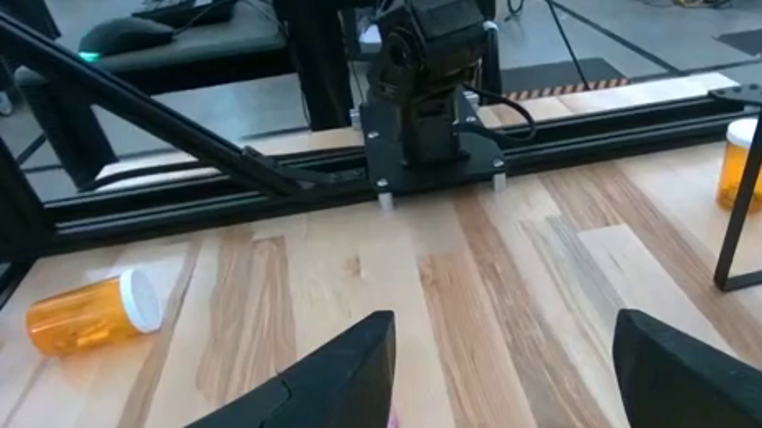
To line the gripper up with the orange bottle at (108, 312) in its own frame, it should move 24.4 centimeters left and 11.0 centimeters down.
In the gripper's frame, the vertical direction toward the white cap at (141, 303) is down.
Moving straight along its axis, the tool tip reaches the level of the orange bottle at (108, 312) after 21.4 centimeters.
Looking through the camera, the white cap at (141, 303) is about 36.0 centimeters away.
